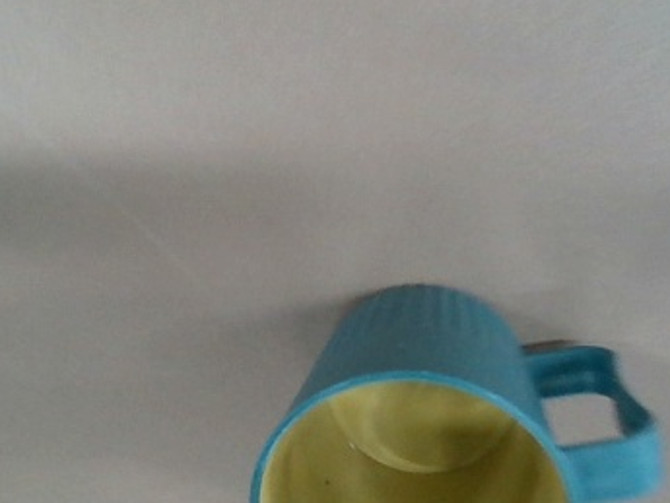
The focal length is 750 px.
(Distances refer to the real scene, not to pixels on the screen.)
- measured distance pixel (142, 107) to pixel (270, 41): 5.0 cm
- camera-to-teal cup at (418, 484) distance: 26.2 cm
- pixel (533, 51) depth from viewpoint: 24.2 cm
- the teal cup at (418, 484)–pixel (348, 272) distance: 8.0 cm
